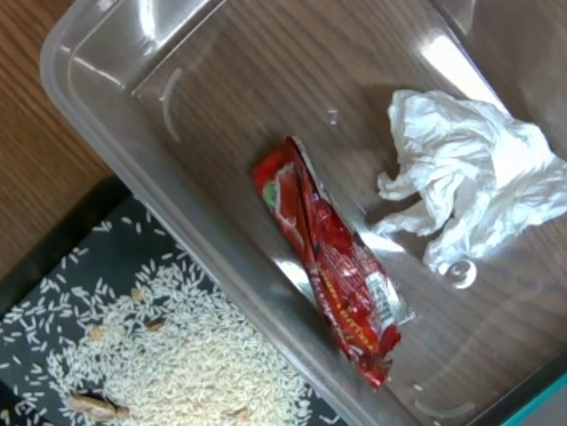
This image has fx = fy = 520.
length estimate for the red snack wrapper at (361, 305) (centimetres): 12.8
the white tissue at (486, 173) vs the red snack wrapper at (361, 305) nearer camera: white tissue
